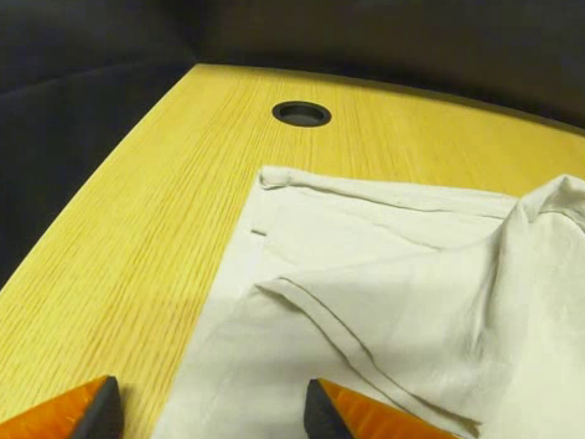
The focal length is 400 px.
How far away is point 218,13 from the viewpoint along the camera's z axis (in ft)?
1.297

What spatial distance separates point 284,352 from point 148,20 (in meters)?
0.428

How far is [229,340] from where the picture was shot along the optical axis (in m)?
0.174

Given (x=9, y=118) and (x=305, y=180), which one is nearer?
(x=305, y=180)

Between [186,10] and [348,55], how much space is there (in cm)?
20.2

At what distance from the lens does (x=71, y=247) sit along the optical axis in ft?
0.687

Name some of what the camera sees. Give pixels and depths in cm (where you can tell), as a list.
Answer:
- cuffs (299, 196)
- trousers (423, 326): 18.3 cm
- raised ridge (565, 202)
- bench (125, 264)

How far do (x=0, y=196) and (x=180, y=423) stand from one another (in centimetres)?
51.3

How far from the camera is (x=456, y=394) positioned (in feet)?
0.509

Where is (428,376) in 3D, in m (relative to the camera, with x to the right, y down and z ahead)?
(0.066, 0.081, 0.164)

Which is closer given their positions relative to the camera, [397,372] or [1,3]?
[397,372]

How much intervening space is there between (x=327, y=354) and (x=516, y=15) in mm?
488

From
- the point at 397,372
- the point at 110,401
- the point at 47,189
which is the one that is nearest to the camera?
the point at 110,401

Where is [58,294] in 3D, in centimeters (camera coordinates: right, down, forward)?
(-12.3, 4.6, 18.1)

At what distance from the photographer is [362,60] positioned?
1.485 feet

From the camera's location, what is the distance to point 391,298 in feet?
0.636

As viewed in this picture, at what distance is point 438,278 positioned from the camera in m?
0.204

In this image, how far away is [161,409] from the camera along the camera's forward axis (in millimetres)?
142
